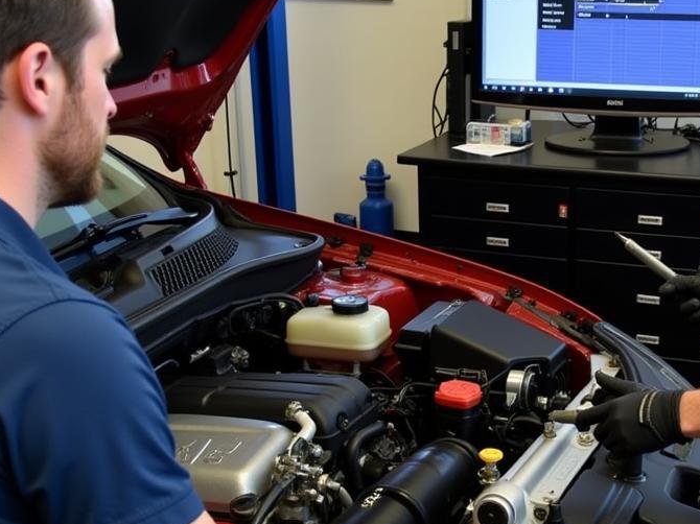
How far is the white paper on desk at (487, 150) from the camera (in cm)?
364.6
